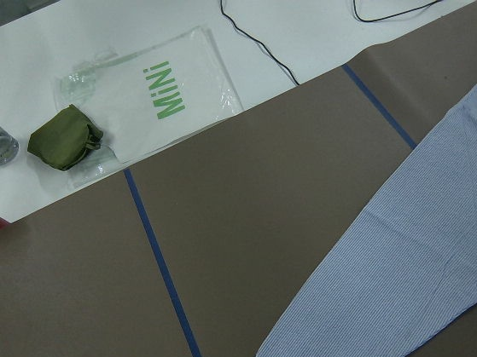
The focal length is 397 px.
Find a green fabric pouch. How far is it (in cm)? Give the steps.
Pixel: (64, 136)
Edge pixels: (41, 159), (92, 120)
Span in the image = sqrt((92 - 41)^2 + (159 - 120)^2) = 64 px
Physical span ≈ 11.7 cm
Distance from the camera = focal length * physical span / span in the image = 397 * 11.7 / 64 = 72.6 cm
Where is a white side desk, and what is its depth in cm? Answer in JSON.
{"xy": [298, 33], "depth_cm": 87.1}
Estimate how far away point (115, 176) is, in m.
0.629
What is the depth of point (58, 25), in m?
0.982
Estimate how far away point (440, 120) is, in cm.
60.1
